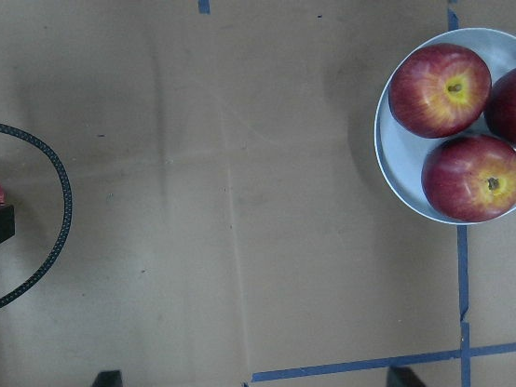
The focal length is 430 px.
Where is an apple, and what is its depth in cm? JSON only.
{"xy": [440, 87], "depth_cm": 35.0}
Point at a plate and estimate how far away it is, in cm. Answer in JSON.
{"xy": [400, 151], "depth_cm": 41.9}
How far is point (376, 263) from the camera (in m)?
0.443
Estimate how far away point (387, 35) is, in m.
0.411
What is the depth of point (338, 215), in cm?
43.5
